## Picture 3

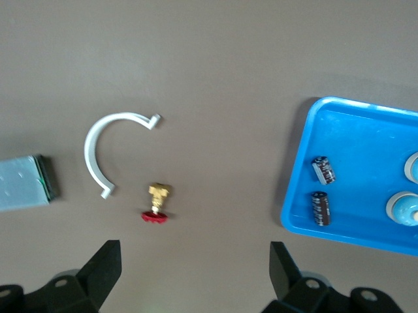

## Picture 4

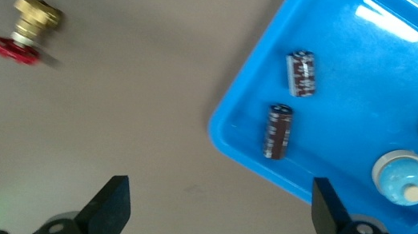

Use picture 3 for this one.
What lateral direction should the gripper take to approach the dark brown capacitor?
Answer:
right
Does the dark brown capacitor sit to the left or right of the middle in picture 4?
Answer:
right
